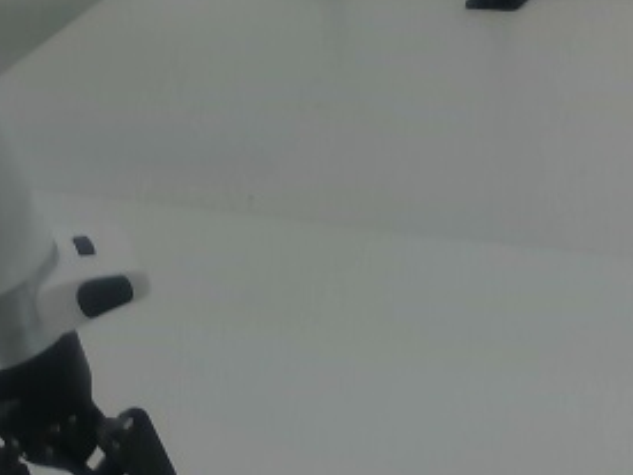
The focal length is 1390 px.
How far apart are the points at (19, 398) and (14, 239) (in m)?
0.101
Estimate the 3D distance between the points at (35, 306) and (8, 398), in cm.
6.4
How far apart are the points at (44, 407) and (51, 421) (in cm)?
1.1
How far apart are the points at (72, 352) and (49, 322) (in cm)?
4.5
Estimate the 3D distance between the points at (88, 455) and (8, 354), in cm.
10.5
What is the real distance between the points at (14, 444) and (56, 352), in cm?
8.6
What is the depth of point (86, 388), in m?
0.824
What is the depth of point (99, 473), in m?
0.842
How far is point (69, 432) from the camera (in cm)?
82.9
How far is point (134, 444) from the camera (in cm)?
81.6
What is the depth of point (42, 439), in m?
0.845
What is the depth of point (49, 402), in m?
0.802
